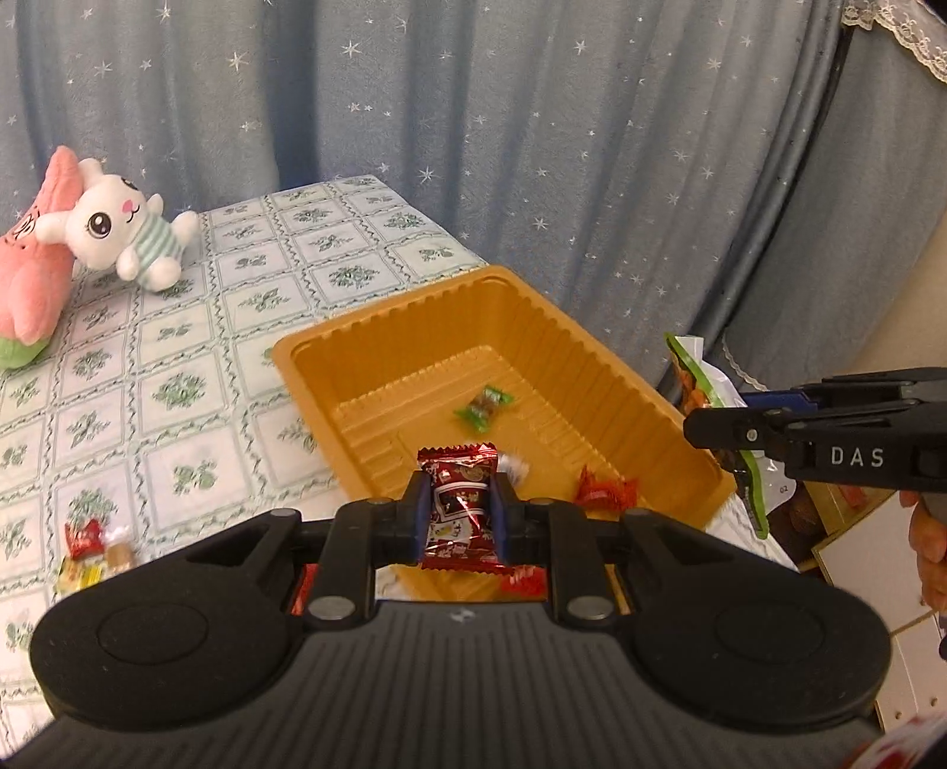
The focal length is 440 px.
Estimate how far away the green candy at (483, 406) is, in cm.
34.8
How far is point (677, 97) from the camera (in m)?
0.767
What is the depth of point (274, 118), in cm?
56.0
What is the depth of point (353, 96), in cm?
60.1
